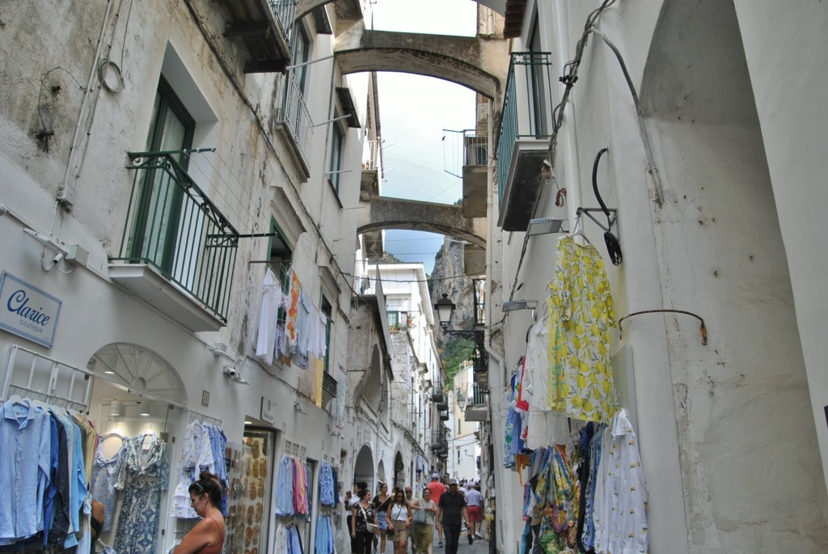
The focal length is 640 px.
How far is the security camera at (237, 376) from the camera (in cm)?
784.4
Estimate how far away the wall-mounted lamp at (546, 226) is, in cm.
548.8
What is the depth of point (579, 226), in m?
5.164
